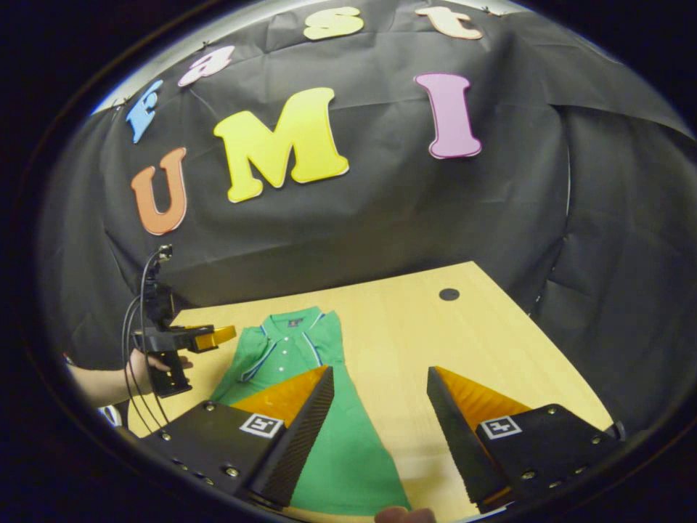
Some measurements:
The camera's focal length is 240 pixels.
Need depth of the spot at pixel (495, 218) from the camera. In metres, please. 0.580
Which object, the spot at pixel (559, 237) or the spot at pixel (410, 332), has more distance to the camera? spot at pixel (559, 237)
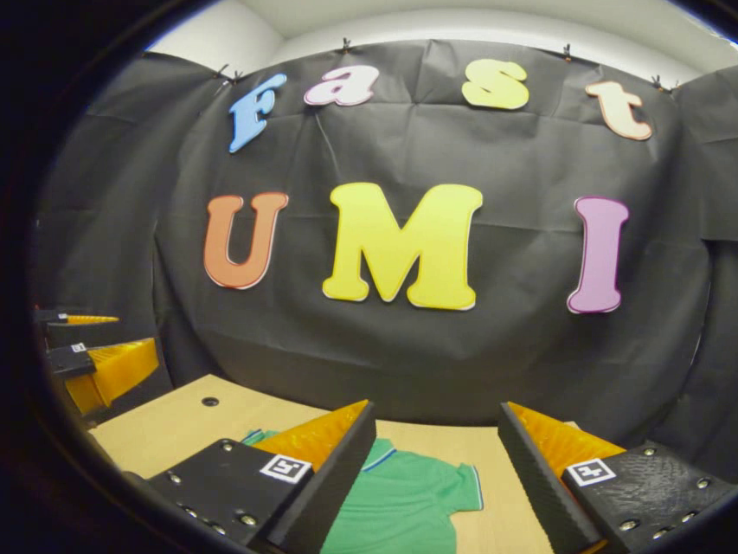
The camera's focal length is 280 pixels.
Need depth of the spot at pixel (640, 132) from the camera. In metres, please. 0.409
